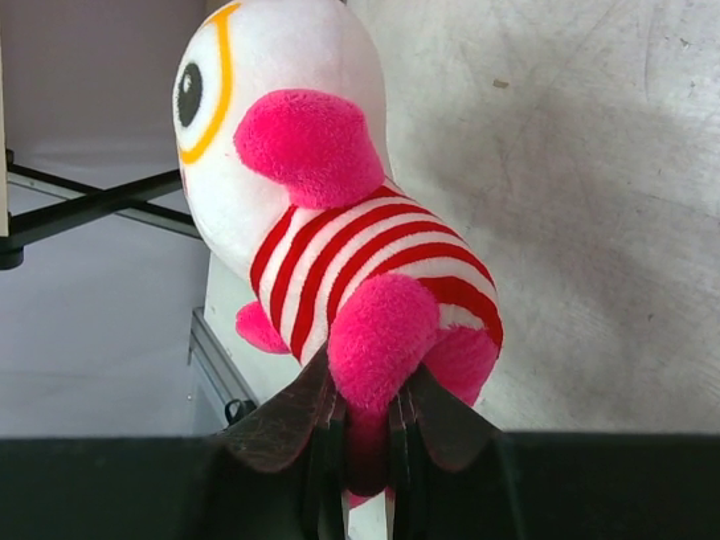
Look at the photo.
How far from the camera would you say the point at <125, 208> is?
=> 46.8 centimeters
What's the front-to-back distance from the soft striped doll at <347, 261> to the point at <136, 52>, relative to the camera?
=> 40.8 centimeters
Work out how far the point at <575, 212> is from the camera's viewpoint.
=> 23.7 centimeters
Has the point at <634, 455> got more than 5 centimeters of space between it and the camera?
=> no
From the camera's point of view, is the point at <646, 57> more than 29 centimeters away?
=> no
The point at <125, 208> from the soft striped doll at <347, 261>, distance?
=> 39.3 centimeters
From this vantage point, how far off is the point at <483, 372>?
=> 13.7 centimeters
depth from camera for the point at <336, 106>
=> 13.5 centimeters
